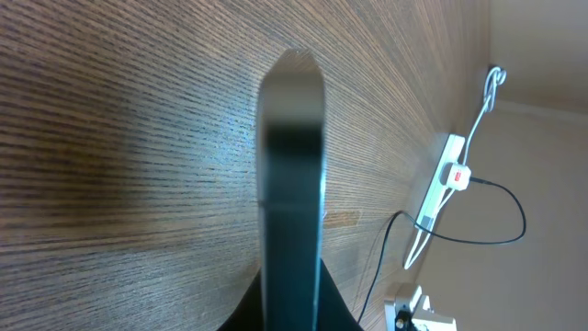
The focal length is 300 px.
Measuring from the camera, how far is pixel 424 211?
0.596 m

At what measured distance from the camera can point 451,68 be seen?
42.9 centimetres

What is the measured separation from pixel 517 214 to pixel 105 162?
39.54 inches

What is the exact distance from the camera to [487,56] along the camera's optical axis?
2.113ft

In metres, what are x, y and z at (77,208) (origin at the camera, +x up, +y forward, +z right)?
(-0.014, 0.098, -0.072)

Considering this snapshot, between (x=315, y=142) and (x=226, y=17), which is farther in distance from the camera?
(x=226, y=17)

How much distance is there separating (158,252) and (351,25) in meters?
0.172

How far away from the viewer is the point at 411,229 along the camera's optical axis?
57.7cm

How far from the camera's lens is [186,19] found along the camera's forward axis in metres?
0.107

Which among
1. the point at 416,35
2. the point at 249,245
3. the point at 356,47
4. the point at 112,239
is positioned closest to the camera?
the point at 112,239

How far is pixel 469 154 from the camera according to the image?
2.928ft

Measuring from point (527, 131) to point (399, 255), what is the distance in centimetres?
58.7

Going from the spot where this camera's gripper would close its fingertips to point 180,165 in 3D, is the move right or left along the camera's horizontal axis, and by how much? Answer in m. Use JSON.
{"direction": "left", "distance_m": 0.047}

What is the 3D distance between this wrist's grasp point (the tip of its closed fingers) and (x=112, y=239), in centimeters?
7.0

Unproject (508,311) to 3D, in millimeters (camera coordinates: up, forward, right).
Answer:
(-403, 821, 596)

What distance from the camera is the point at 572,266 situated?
75.3 centimetres

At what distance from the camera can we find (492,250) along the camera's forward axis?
0.847 m

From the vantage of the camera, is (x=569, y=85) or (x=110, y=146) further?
(x=569, y=85)

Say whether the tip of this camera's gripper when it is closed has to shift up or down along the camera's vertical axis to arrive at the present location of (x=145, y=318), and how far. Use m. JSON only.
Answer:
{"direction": "down", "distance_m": 0.036}

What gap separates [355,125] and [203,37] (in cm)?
15.3

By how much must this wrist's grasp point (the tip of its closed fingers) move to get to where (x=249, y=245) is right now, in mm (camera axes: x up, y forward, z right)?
(-14, 85, -26)

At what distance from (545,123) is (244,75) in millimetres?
979

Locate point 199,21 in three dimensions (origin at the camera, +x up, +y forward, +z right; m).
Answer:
(0.054, 0.111, -0.036)

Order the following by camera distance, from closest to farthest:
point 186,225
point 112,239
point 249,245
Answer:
point 112,239, point 186,225, point 249,245

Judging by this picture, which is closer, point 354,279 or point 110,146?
point 110,146

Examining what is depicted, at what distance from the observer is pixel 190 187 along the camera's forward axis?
13.2 cm

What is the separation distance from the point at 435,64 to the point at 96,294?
393 millimetres
